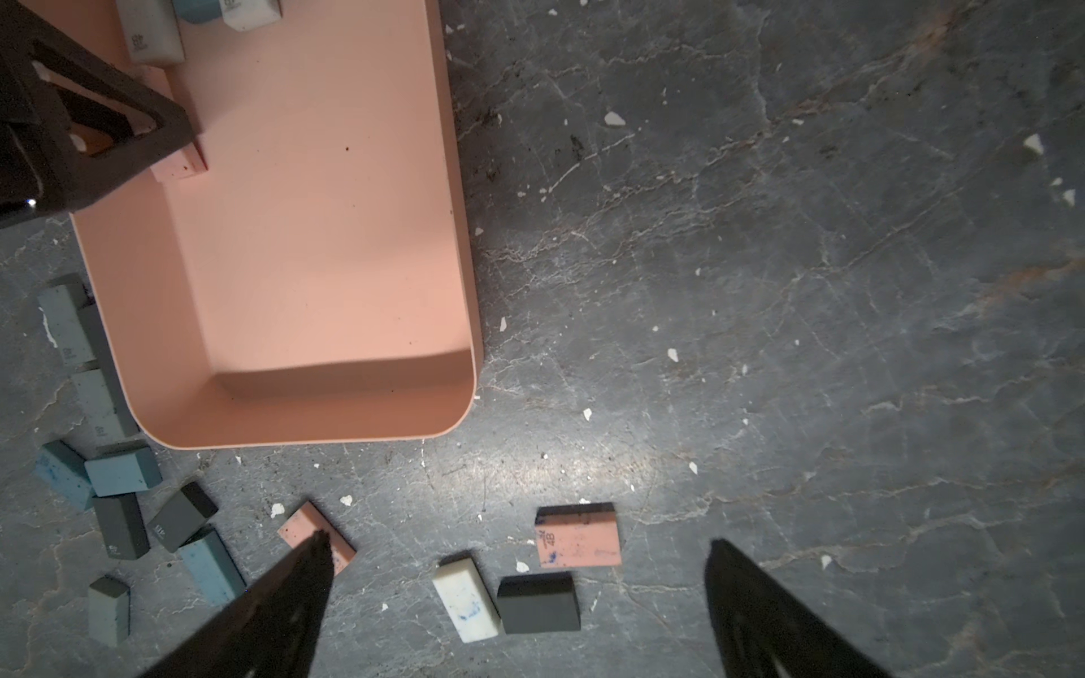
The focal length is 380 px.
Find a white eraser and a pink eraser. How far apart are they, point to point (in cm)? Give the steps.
White eraser: pixel (458, 582), depth ≈ 22.3 cm
Pink eraser: pixel (574, 538), depth ≈ 20.5 cm
Offset across the image ≈ 7.3 cm
Depth offset = 22.3 - 20.5 = 1.8 cm
Straight-line distance = sqrt(offset across the image^2 + depth offset^2) = sqrt(7.3^2 + 1.8^2) = 7.5 cm
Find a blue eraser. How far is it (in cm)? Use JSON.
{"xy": [122, 472], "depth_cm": 24.8}
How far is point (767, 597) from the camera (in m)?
0.073
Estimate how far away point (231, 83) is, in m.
0.195
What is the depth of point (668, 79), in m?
0.167
